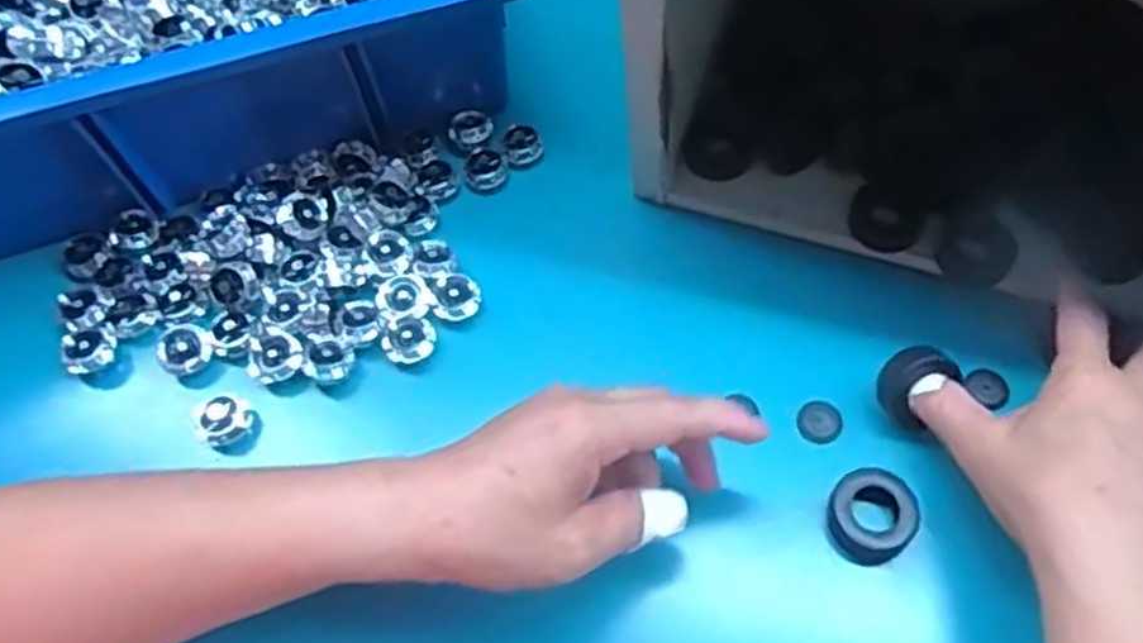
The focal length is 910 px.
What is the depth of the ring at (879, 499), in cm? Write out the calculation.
Opposite edges: (870, 467), (870, 567)
True span ≈ 4.3 cm
Span in pixels = 567 - 467 = 100 px
Depth = focal length * true span / span in pixels = 910 * 4.3 / 100 = 39.1 cm
